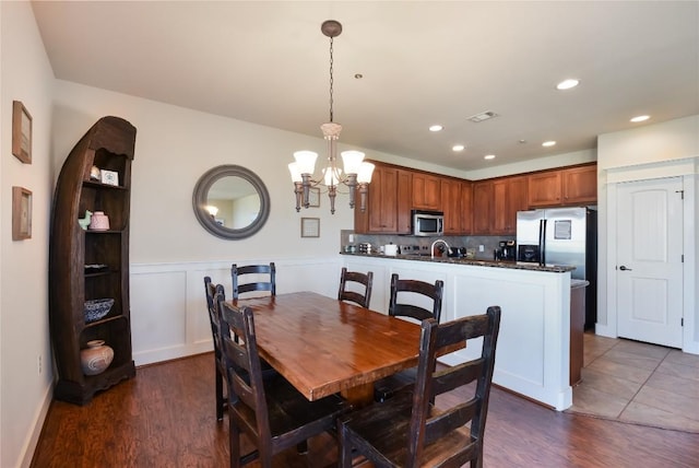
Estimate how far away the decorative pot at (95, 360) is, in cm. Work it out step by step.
Opposite edges: (96, 340), (96, 375)
Actual size ~ 27.8 cm
Size in the image = 375 - 340 = 35 px
Focal length ~ 330 px
Depth = focal length * actual size / size in the image = 330 * 27.8 / 35 = 262.1 cm
